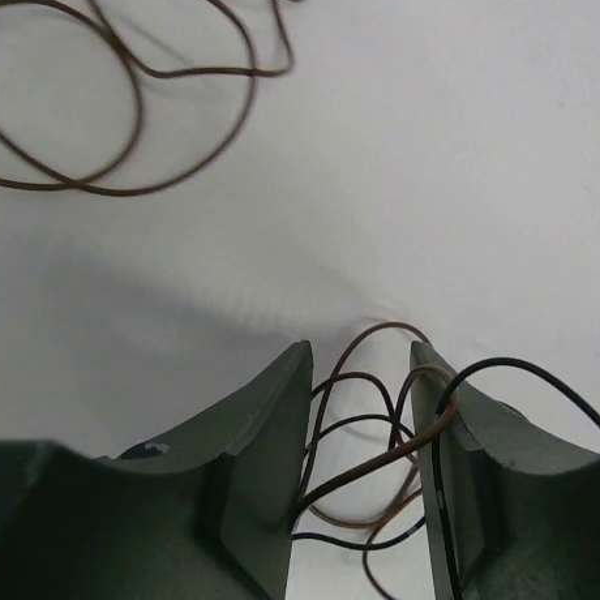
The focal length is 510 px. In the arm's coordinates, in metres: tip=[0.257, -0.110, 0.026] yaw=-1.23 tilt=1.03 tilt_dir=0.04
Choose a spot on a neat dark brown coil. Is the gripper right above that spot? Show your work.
Neat dark brown coil: at (88, 183)
Going straight down, the gripper lands at: (335, 352)
Gap right in the picture ≈ -0.073 m
Gap up in the picture ≈ 0.046 m
Picture right, in the arm's axes = (cos(yaw), sin(yaw)) = (cos(-1.23), sin(-1.23)) = (0.334, -0.942)
Picture up, in the arm's axes = (-sin(yaw), cos(yaw)) = (0.942, 0.334)
Move = gap right * picture right + gap up * picture up = -0.073 * (0.334, -0.942) + 0.046 * (0.942, 0.334) = (0.019, 0.084) m
New position = tip + move = (0.257, -0.110) + (0.019, 0.084) = (0.276, -0.026) m
Distance to move = sqrt(0.019^2 + 0.084^2) = 0.086 m
Lined up (within 0.02 m)? 0.086 >= 0.02, so no
